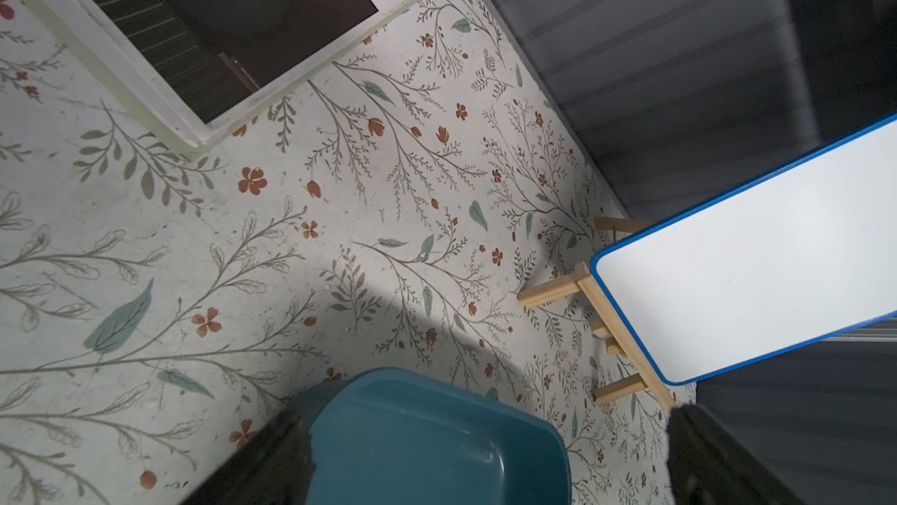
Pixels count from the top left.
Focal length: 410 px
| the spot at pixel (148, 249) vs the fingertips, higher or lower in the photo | higher |
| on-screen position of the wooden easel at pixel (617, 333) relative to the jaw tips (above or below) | above |
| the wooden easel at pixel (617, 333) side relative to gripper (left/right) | right |
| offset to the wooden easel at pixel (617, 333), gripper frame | right by 13.0 cm / down by 20.6 cm / forward by 23.7 cm |
